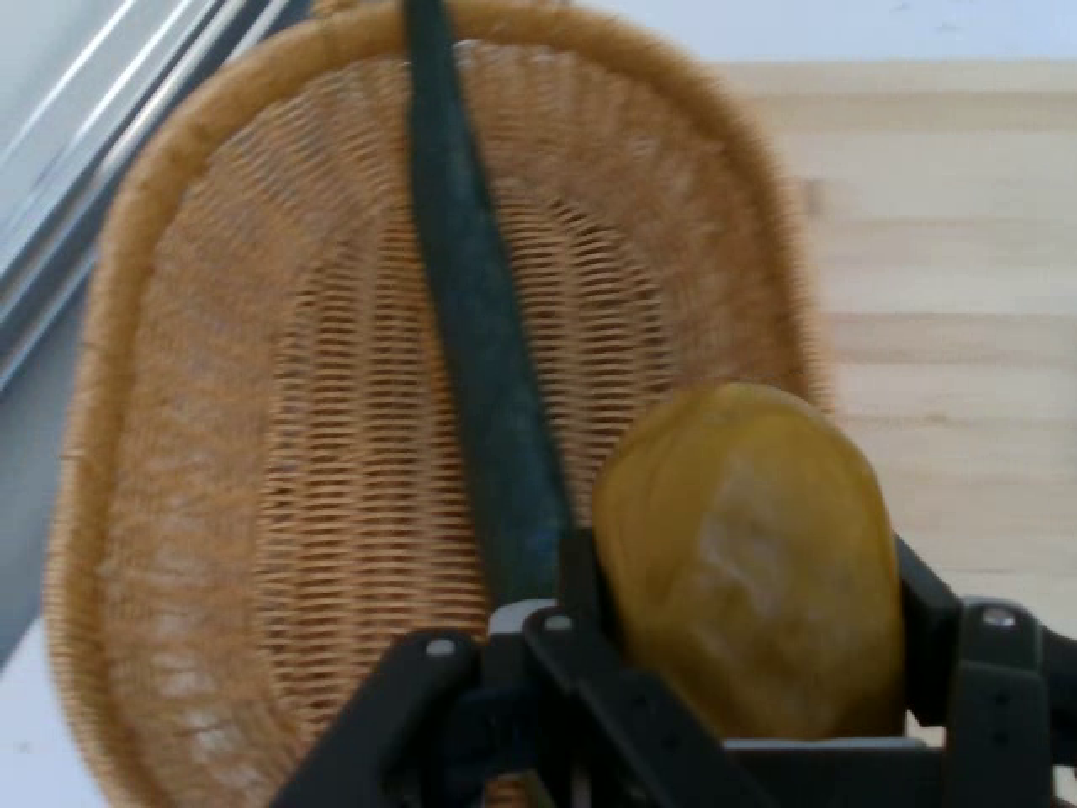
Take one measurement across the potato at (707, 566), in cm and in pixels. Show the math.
True size ~ 4.3 cm
Endpoints: (606, 575), (894, 552)
Size in the image = sqrt((894 - 606)**2 + (575 - 552)**2) = 289 px
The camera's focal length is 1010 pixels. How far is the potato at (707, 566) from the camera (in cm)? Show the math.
Depth = focal length * true size / size in the image = 1010 * 4.3 / 289 = 15.0 cm
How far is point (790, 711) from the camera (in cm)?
14.0
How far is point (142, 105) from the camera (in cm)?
53.6
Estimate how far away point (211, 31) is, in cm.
55.3
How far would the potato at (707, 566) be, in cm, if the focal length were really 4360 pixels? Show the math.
Depth = focal length * true size / size in the image = 4360 * 4.3 / 289 = 64.9 cm
